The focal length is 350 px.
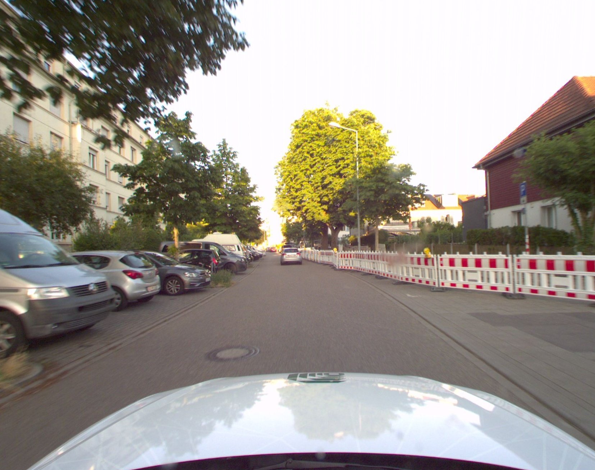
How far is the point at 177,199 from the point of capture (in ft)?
45.6

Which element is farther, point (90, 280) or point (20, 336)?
point (90, 280)

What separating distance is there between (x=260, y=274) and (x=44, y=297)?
13532mm

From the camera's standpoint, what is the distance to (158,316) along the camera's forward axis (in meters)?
7.81

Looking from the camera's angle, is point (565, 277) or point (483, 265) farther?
point (565, 277)

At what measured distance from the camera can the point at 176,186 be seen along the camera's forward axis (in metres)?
13.3

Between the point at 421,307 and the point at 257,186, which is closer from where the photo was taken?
the point at 421,307

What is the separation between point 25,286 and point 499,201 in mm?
21726

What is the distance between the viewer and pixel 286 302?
28.8 feet

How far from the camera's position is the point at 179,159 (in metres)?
13.6

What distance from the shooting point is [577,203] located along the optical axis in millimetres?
11415

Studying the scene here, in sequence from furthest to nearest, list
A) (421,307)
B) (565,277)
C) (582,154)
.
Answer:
(565,277) → (582,154) → (421,307)

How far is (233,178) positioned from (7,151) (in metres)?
15.2

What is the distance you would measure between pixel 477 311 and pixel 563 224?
37.3 feet

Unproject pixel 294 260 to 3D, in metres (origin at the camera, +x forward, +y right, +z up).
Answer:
(27.85, -0.09, -1.99)

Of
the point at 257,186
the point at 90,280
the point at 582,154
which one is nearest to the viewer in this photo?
the point at 90,280

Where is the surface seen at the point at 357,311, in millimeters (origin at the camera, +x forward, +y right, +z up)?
(7480, 1336, -1637)

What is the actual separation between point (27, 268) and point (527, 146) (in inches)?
608

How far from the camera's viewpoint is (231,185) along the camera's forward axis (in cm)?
2684

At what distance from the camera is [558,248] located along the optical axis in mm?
12896

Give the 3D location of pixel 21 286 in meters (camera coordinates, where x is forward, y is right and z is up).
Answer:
(5.23, -3.99, -0.73)

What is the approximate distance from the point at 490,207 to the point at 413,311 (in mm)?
16452

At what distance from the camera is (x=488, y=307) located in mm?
7507
